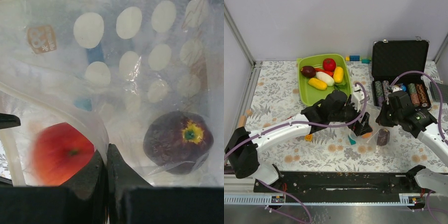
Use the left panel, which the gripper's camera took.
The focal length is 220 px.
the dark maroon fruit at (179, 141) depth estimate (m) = 0.28
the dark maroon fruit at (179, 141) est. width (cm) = 9
